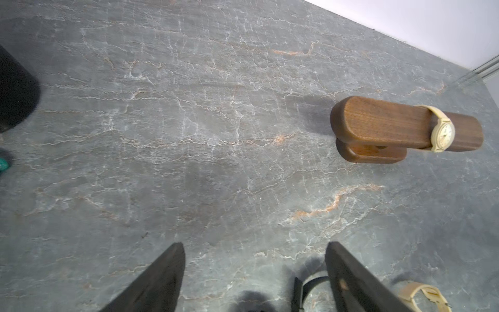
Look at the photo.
fingers to the beige watch located at (430, 290) how far
Approximately 11.3 in

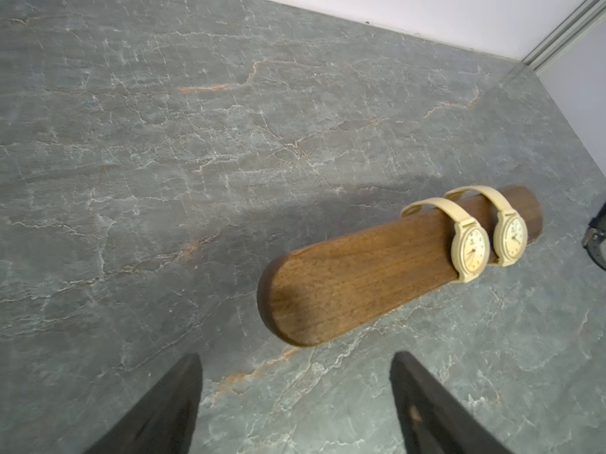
fingers to the outer cream watch located at (471, 241) how far
Approximately 5.7 in

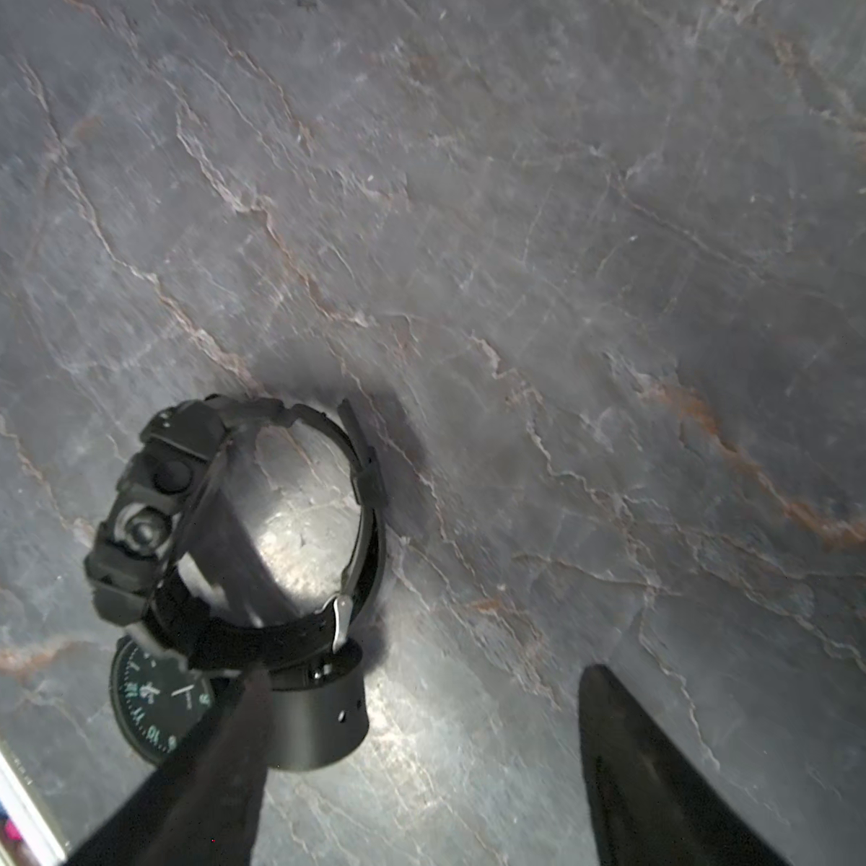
fingers to the chunky black watch located at (183, 647) how far
Approximately 2.8 in

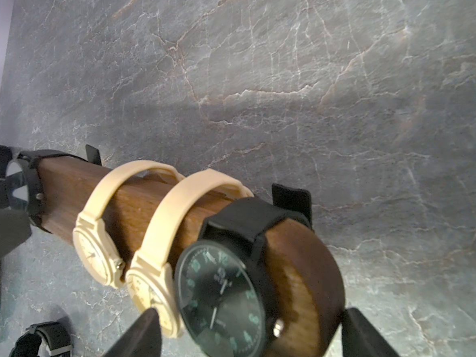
fingers to the chunky watch located at (151, 274) how far
Approximately 1.7 in

